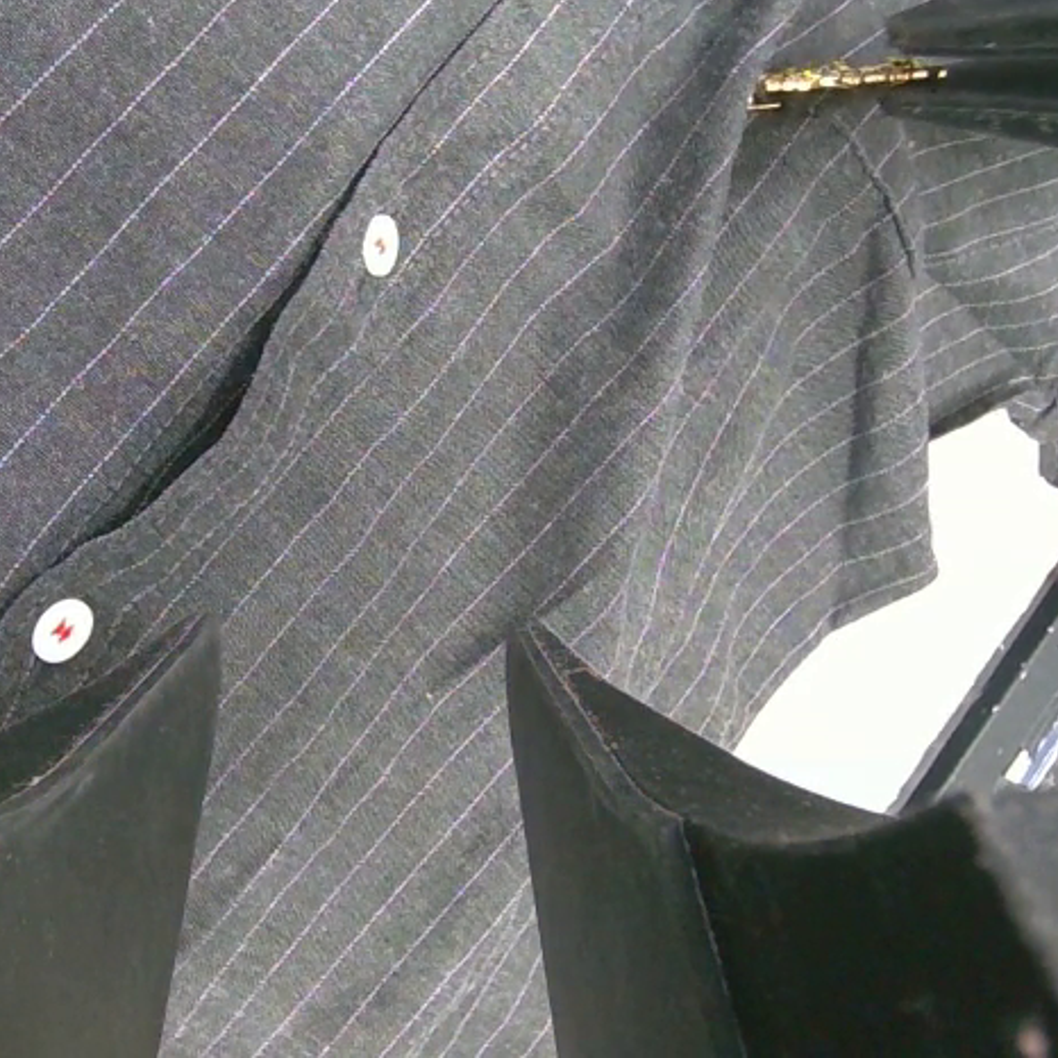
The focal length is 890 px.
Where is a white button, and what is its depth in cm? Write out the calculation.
Position in the image: (62, 632)
Endpoints: (38, 656), (88, 606)
Span in pixels = √((88 − 38)² + (656 − 606)²) = 71 px
Physical span ≈ 1.2 cm
Distance from the camera = focal length × physical span / span in pixels = 890 × 1.2 / 71 = 15.0 cm
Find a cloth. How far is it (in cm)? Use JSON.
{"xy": [32, 325], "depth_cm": 14.4}
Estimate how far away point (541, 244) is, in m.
0.19
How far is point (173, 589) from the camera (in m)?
0.17
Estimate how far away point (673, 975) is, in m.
0.06
